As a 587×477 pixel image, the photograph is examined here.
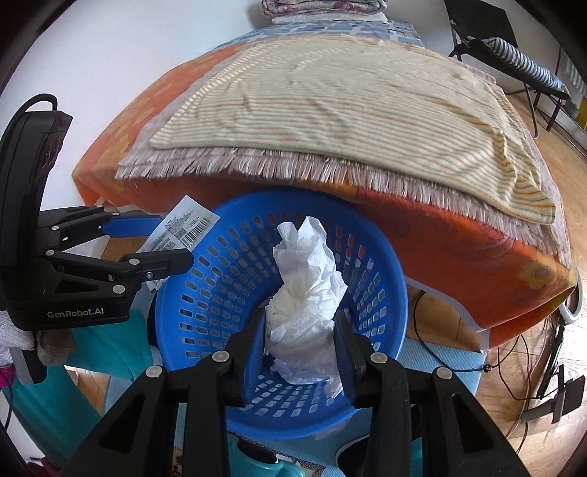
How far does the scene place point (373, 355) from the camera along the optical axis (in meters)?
0.075

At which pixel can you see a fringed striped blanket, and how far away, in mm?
(330, 110), 204 mm

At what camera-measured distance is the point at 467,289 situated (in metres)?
0.226

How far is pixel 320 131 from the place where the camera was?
7.59 inches

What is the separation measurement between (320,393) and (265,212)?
9.15 inches

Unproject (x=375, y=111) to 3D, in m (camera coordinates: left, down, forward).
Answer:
(-0.086, -0.154, 0.195)

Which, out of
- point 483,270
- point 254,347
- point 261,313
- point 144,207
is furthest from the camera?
point 144,207

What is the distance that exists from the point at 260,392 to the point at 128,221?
0.249m

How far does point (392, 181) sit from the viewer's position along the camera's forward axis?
0.538 ft

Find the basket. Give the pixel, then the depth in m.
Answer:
[220,279], 0.314 m

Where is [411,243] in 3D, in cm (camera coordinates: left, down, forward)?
(-11.7, -1.2, 20.6)

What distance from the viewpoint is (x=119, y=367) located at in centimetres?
28.0

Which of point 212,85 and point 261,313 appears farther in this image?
point 212,85

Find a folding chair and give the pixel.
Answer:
[514, 55]

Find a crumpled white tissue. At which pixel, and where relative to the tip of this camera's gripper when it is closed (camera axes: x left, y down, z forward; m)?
[305, 290], offset (-0.004, -0.018, -0.013)

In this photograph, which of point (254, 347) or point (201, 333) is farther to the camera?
point (201, 333)

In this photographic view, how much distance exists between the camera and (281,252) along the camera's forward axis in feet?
0.433

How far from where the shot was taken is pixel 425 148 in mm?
168

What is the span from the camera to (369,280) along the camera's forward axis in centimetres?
25.0

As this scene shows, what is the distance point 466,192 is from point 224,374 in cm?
21.3

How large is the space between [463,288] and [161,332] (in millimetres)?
361

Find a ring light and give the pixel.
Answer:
(571,315)
